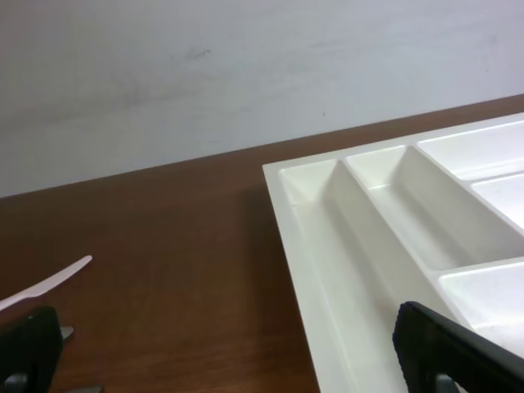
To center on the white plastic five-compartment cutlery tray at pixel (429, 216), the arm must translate right.
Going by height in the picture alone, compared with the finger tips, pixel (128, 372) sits lower.
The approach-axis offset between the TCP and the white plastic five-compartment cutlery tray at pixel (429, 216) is 25 centimetres.
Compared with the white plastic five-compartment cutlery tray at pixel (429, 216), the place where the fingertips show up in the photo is lower.
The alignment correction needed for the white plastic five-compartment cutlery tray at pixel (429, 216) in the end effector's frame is 21 centimetres right and 11 centimetres down.
